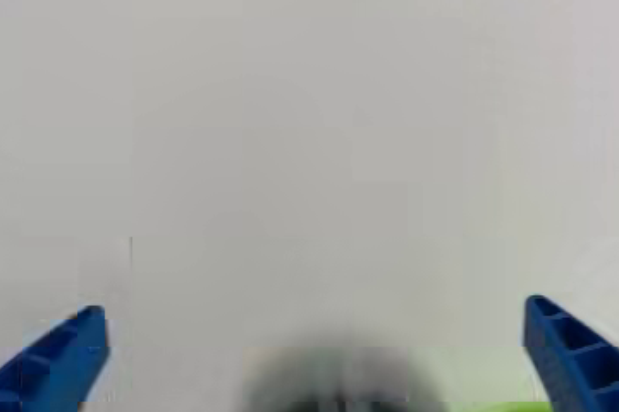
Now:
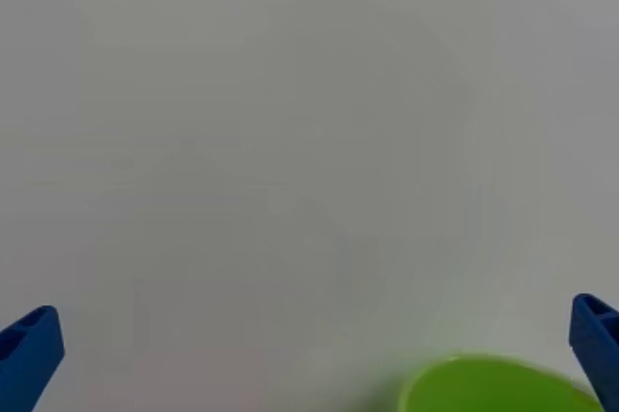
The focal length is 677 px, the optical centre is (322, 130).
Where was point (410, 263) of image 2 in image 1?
[443, 300]
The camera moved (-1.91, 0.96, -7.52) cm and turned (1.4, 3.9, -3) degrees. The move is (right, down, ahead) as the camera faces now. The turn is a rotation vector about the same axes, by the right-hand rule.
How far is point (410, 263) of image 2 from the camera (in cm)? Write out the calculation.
Match in image 1: (443, 300)
Lens distortion: small
Without the rotation = (443, 300) rotated by (-1.4, -3.9, 3) degrees = (387, 321)
Shift in y = 321 - 263 = 58 px
Pixels from centre = 321 - 130 = 191 px
Depth = (focal length * move down - pixels from centre * move ahead) / shift = (677 * 0.96 - 191 * (-7.52)) / 58 = (649.92 - (-1436.32)) / 58 = 2086.24 / 58 = 36.0 cm
